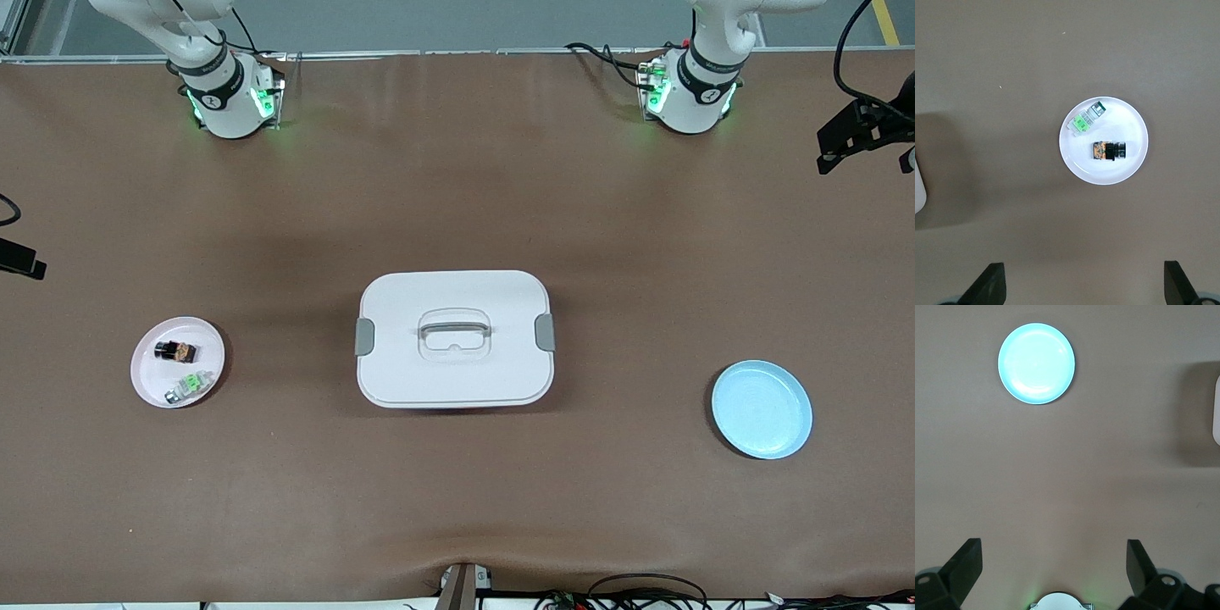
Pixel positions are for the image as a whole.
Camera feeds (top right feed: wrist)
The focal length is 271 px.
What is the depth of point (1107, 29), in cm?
52.2
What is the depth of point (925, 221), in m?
0.626
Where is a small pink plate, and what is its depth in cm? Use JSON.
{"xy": [1121, 171], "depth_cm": 58.4}
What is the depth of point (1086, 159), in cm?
58.1
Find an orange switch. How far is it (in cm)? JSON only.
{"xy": [1109, 149], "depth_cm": 55.2}
